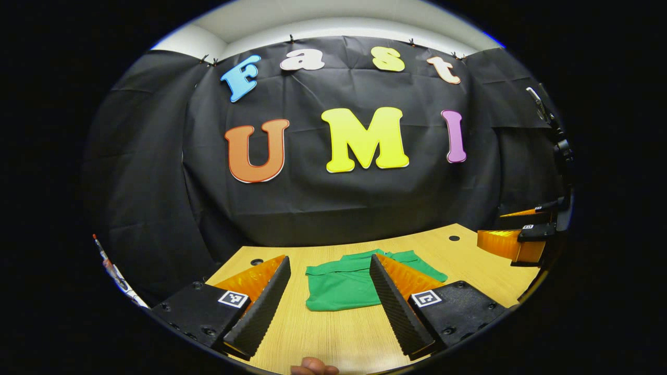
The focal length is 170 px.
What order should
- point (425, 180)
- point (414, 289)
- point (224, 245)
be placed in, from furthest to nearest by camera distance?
point (224, 245) > point (425, 180) > point (414, 289)

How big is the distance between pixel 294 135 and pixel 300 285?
0.602m

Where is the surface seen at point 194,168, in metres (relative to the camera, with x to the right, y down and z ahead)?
(-0.666, -0.117, 0.591)

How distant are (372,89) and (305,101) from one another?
302 millimetres

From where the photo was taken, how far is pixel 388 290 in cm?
8.4

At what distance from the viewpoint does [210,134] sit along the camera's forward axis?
603mm

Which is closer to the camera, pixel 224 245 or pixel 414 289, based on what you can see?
pixel 414 289

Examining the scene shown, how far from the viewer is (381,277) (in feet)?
0.340

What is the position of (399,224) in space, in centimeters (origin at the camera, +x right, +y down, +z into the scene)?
(28.1, 16.4, 64.3)

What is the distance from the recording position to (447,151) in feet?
1.933

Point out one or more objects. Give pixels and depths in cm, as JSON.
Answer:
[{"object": "green shirt", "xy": [344, 284], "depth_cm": 37.6}]

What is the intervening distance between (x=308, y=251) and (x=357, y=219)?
24.4 cm

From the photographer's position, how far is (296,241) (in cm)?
66.1

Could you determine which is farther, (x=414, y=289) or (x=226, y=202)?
(x=226, y=202)

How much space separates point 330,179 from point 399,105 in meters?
0.479

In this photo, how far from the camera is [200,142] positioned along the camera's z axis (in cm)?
58.7

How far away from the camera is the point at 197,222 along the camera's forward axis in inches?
23.23

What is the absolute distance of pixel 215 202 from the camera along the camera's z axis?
24.64 inches
